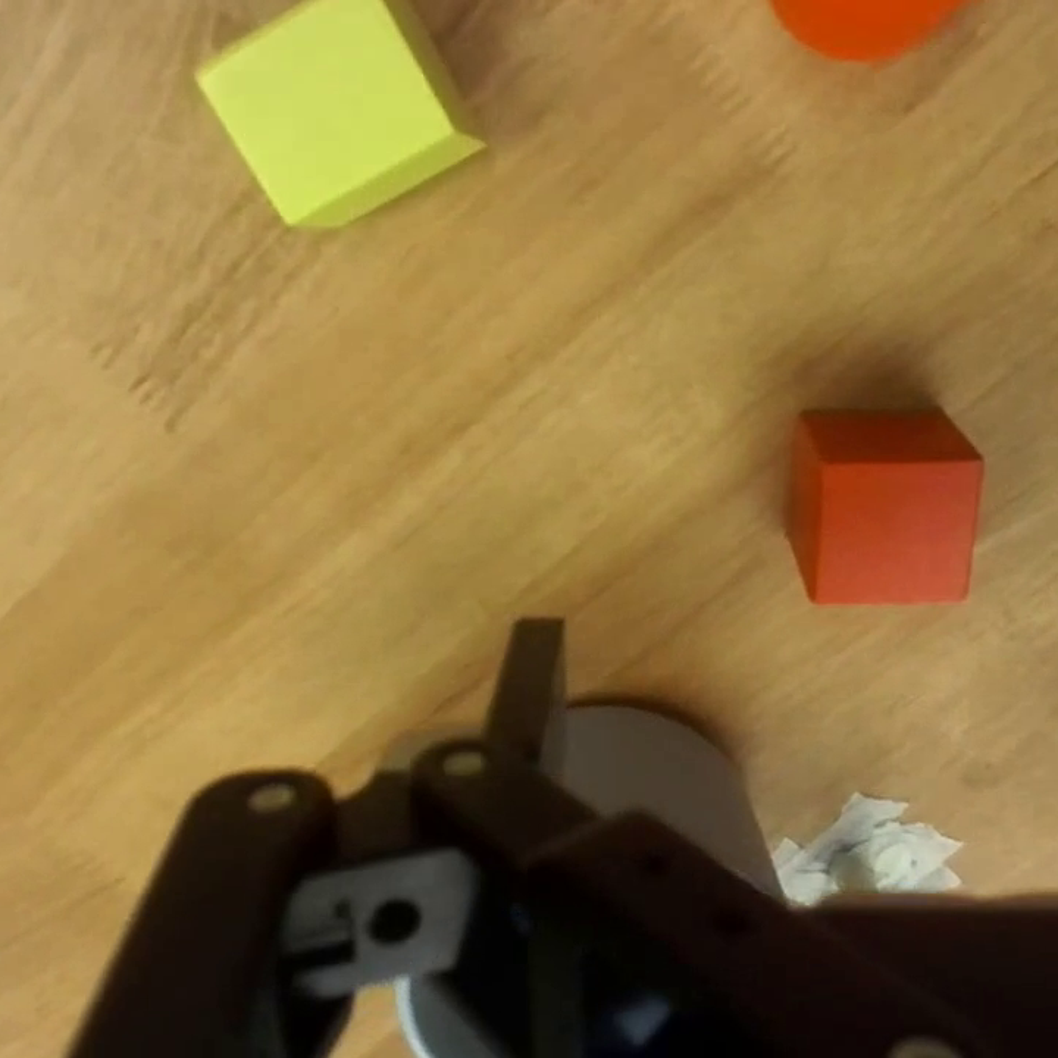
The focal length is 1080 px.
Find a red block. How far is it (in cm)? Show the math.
Location: (895, 529)
Endpoints: (884, 410), (884, 604)
Apparent size = 604 - 410 = 194 px
True size ≈ 4.1 cm
Distance from the camera = focal length · true size / apparent size = 1080 · 4.1 / 194 = 22.8 cm
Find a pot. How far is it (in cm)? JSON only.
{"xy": [660, 779], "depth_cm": 23.1}
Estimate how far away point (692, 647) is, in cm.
25.9
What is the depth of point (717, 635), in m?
0.26
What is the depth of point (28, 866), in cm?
28.2
